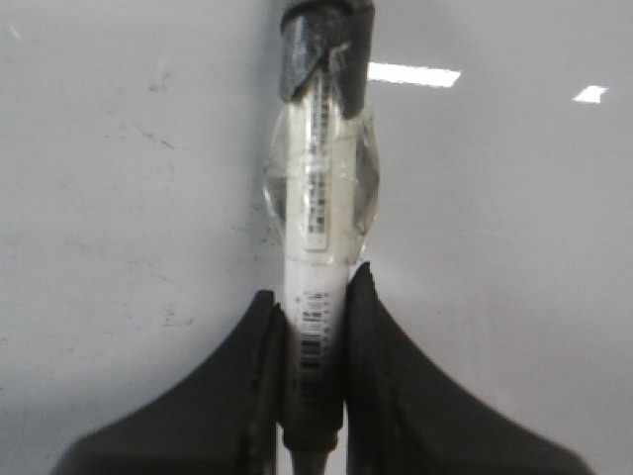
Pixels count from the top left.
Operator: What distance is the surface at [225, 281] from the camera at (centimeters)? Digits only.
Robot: 14
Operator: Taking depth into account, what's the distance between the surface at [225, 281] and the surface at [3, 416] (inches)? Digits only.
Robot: 3
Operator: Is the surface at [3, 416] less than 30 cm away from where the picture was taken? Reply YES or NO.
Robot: YES.
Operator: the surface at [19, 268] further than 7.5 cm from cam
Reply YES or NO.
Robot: YES.
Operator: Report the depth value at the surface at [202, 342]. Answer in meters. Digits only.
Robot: 0.15
